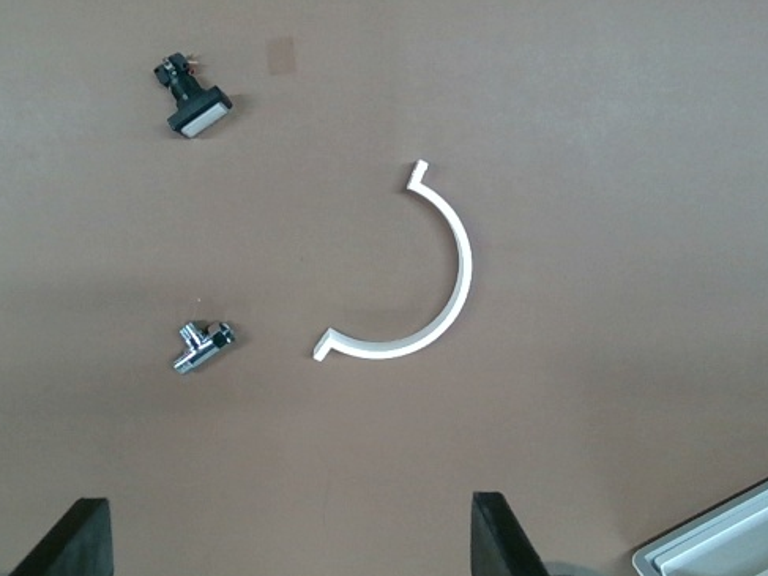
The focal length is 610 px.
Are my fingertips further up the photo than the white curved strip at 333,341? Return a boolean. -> false
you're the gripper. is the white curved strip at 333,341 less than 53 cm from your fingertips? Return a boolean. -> true
